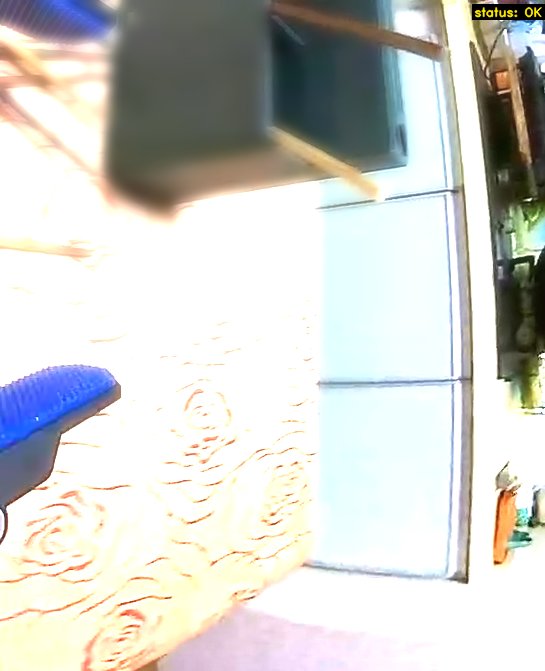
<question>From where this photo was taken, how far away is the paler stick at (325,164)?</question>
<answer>25.5 centimeters</answer>
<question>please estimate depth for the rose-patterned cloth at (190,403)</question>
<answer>40.3 centimeters</answer>
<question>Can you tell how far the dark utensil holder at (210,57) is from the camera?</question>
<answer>29.1 centimeters</answer>
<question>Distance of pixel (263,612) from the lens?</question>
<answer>90.6 centimeters</answer>
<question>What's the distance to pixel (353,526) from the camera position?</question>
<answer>112.1 centimeters</answer>
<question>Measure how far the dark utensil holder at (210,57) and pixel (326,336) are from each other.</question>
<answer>92.0 centimeters</answer>
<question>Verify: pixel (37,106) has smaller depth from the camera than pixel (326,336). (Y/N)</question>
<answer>Y</answer>
